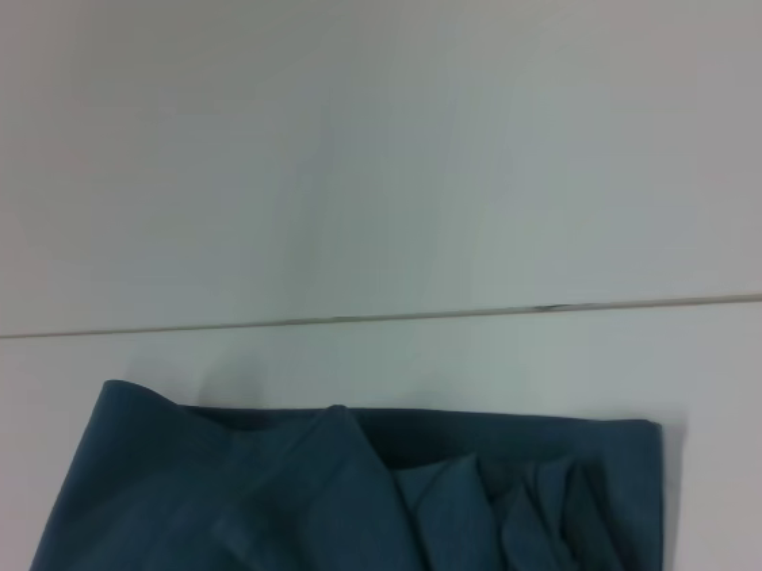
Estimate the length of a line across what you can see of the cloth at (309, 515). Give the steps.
True size ≈ 25.0 cm
Endpoints: (50, 515), (661, 515)
Size in pixels = 661 − 50 = 611 px
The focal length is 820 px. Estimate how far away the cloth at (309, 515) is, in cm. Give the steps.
Distance = focal length × true size / size in pixels = 820 × 25.0 / 611 = 33.6 cm
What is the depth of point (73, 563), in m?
0.334
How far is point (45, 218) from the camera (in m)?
0.600
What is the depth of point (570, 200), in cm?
41.2
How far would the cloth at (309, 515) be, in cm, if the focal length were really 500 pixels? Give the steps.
Distance = focal length × true size / size in pixels = 500 × 25.0 / 611 = 20.5 cm
